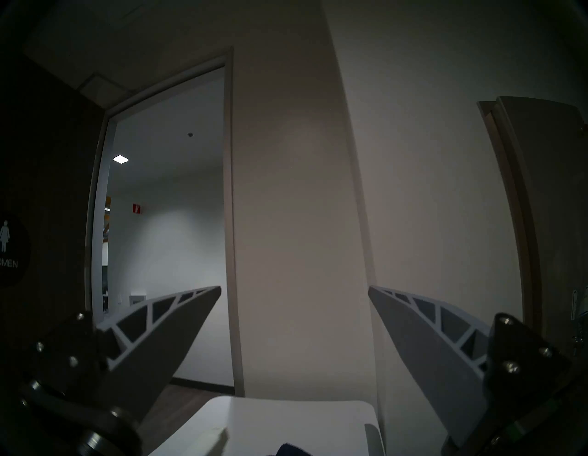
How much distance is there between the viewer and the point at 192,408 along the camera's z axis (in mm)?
2037

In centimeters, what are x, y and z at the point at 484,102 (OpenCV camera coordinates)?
(41.5, -27.7, 39.6)

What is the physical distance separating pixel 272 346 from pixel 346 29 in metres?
0.955

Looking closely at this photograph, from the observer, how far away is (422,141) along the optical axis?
1.398 feet

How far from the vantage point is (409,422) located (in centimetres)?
35.3

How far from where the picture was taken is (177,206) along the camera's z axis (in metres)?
2.805

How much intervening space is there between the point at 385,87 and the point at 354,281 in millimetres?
513

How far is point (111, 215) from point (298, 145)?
3.780 metres

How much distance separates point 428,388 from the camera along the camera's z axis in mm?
67

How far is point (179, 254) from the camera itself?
271.3 cm

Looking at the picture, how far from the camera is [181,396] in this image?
89.32 inches

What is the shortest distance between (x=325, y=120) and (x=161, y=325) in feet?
2.664

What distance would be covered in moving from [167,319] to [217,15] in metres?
1.498

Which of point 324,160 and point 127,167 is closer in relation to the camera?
point 324,160

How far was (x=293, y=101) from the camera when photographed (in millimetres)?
802

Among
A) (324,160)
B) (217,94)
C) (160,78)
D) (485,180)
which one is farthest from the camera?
(217,94)

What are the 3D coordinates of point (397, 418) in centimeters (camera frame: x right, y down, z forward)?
(19.9, 36.0, 36.0)

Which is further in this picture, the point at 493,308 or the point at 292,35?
the point at 292,35

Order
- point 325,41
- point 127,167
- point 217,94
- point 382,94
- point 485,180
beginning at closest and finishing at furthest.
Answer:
point 485,180
point 382,94
point 325,41
point 217,94
point 127,167

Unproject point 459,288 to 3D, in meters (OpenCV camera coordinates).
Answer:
(0.302, 0.108, 0.373)

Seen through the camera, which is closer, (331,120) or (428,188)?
(428,188)

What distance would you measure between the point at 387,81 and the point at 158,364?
60.5 centimetres

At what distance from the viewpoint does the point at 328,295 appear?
0.675 meters
